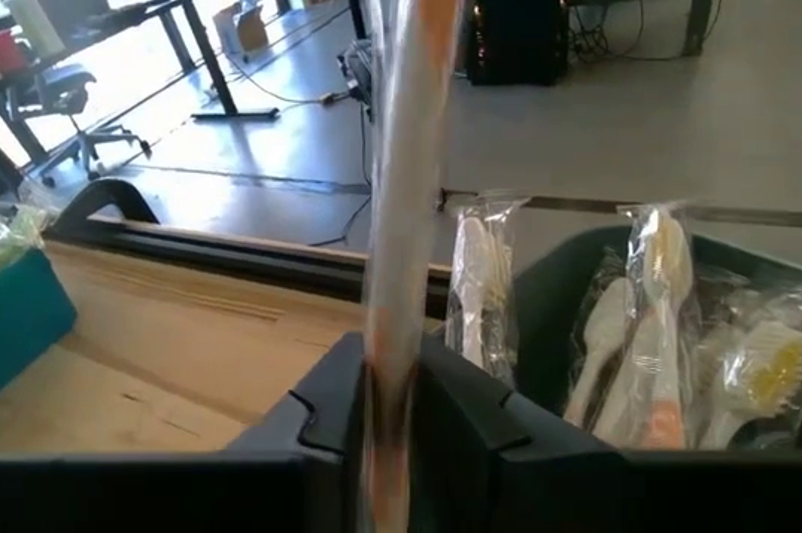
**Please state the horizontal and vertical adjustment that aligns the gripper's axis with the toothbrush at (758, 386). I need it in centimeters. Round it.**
Right: 10cm, then down: 2cm.

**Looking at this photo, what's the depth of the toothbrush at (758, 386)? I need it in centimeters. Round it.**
13cm.

